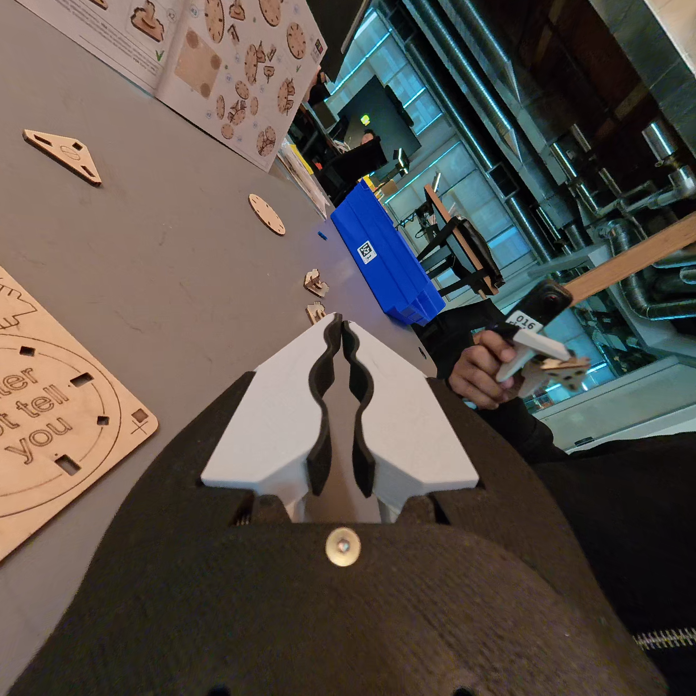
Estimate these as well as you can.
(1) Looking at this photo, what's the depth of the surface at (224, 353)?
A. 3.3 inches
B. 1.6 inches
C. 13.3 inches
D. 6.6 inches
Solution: D
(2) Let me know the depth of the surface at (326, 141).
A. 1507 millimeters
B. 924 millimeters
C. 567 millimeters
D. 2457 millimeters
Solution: D
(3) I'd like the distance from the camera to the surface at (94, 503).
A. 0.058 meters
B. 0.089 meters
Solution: B
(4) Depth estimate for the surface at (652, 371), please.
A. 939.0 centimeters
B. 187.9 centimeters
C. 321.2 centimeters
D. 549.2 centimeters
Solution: C
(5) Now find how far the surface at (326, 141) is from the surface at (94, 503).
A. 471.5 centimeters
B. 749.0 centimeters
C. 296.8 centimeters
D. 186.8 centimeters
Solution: C
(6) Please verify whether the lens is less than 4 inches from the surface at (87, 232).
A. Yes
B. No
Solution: B
